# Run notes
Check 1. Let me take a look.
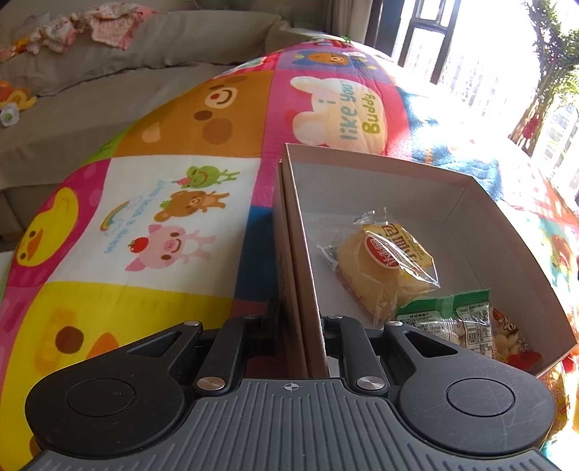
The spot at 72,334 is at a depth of 5.2 inches.
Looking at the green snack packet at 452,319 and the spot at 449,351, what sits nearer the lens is the spot at 449,351.
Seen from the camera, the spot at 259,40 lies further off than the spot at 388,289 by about 31.3 inches.
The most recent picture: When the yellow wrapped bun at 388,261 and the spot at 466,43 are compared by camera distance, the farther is the spot at 466,43.
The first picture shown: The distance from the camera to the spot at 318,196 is 8.2 inches.
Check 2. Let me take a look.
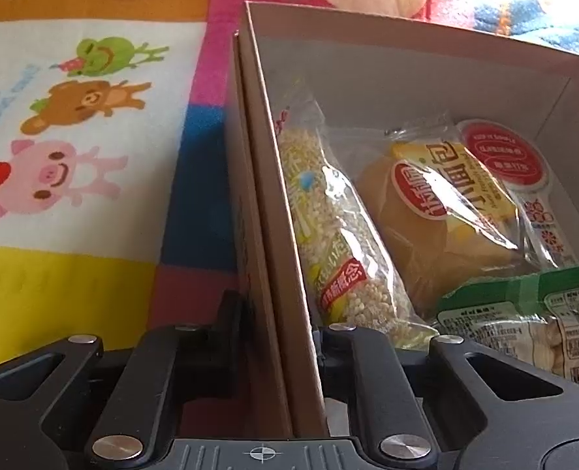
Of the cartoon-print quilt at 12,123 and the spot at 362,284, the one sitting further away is the cartoon-print quilt at 12,123.
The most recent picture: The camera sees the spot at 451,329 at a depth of 6.2 inches.
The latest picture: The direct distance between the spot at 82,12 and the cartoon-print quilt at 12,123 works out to 4.1 inches.
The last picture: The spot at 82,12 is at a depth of 11.0 inches.
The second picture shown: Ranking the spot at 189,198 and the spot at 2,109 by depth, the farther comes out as the spot at 2,109.
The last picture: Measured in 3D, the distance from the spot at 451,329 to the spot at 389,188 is 2.2 inches.
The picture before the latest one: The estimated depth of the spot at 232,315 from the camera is 6.4 inches.
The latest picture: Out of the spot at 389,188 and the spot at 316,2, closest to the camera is the spot at 389,188.
